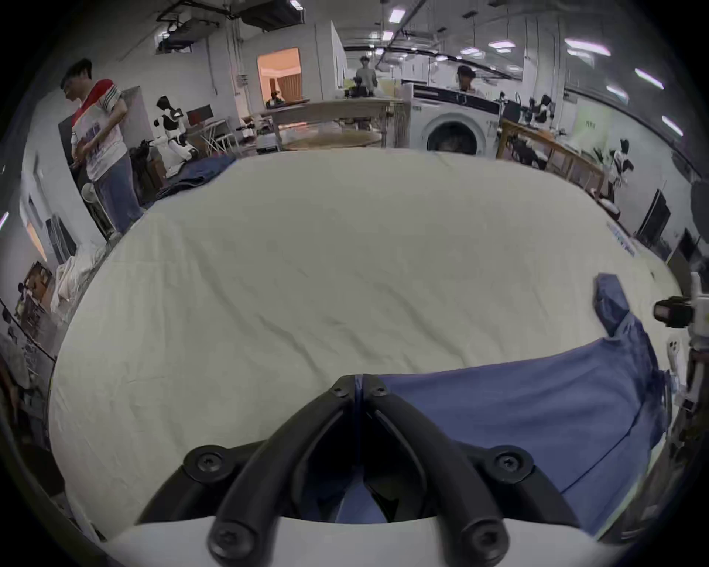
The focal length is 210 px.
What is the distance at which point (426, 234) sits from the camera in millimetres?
309

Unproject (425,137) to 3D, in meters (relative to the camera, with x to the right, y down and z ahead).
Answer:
(0.433, -0.897, 1.035)

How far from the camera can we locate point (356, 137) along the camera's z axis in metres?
1.329

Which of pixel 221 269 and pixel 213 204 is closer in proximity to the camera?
pixel 221 269

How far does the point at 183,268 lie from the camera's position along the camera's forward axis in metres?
0.269

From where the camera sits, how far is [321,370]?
0.607 feet

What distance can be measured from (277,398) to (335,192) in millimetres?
377

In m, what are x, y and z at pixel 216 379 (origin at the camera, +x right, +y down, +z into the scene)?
(-0.141, 0.098, 0.171)

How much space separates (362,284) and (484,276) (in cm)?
16.9

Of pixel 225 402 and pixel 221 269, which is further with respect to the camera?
pixel 221 269

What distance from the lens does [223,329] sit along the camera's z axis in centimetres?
20.7

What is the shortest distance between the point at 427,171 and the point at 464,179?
10.4 centimetres

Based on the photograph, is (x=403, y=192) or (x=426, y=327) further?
(x=403, y=192)

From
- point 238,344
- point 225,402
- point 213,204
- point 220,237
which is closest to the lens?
point 225,402

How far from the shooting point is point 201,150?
2769mm

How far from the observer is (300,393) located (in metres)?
0.170

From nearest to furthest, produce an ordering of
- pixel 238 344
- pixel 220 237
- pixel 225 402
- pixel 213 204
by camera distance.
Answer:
pixel 225 402 → pixel 238 344 → pixel 220 237 → pixel 213 204

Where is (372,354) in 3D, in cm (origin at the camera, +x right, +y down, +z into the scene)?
(1.7, 6.8, 19.5)

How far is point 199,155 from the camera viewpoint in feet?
7.375

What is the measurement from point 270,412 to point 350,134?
179.8cm

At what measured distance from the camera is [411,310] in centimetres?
22.5

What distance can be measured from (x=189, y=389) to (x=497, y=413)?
291mm
